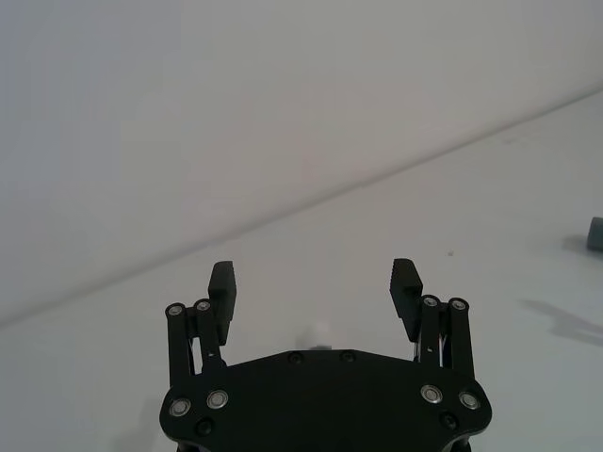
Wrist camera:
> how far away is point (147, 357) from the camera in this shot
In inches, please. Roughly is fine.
About 14 in from the camera.
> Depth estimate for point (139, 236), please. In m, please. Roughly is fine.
About 0.43 m from the camera.
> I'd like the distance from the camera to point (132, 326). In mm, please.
Looks like 391 mm.
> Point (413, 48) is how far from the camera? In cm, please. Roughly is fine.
Approximately 48 cm.
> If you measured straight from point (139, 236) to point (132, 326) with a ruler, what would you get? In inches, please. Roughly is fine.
About 4 in.
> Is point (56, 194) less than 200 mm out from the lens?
no
